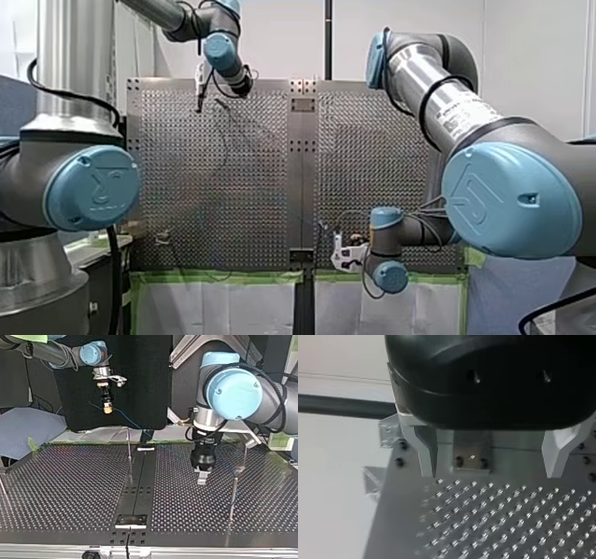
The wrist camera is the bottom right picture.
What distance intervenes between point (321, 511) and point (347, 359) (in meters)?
0.906

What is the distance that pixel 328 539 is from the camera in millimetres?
823

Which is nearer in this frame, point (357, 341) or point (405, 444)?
point (405, 444)

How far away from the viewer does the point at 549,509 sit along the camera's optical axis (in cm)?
35.1

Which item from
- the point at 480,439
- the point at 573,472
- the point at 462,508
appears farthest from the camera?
the point at 480,439

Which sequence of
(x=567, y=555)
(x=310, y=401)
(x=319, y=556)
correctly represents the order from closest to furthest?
(x=567, y=555) → (x=310, y=401) → (x=319, y=556)

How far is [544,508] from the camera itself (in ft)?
1.151

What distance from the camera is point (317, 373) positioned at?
64.05 inches

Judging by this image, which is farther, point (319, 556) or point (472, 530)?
point (319, 556)

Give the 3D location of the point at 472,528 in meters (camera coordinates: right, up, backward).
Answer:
(0.027, -0.085, -0.329)

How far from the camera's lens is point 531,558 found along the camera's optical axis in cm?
30.4

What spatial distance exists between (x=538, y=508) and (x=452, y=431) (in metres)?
0.158

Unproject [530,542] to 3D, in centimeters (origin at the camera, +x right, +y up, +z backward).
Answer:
(8.5, -9.7, -31.7)

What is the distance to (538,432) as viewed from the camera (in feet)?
1.478

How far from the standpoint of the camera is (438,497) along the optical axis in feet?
1.162

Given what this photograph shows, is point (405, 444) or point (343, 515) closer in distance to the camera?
point (405, 444)

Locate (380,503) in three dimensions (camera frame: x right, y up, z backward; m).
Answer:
(-0.071, -0.061, -0.343)

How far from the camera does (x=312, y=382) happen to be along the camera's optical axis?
1.616 meters

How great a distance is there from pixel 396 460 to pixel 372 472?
36 millimetres

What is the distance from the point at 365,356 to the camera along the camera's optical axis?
5.074 feet

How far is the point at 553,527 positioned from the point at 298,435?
3.267 feet

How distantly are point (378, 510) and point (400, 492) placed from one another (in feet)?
0.103

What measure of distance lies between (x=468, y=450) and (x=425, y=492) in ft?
0.279
